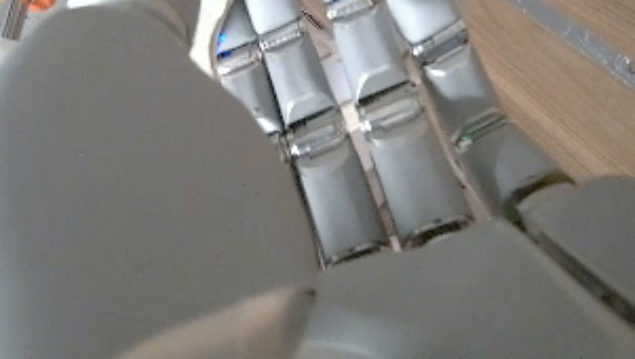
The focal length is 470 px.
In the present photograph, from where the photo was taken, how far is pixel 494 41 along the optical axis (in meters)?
0.444

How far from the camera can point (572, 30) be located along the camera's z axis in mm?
368

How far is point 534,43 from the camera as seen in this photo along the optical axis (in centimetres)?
40.6

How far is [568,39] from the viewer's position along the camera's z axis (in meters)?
0.375

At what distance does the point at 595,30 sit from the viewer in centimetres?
35.1

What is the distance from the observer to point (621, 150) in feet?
1.291

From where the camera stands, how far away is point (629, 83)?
35.3 centimetres
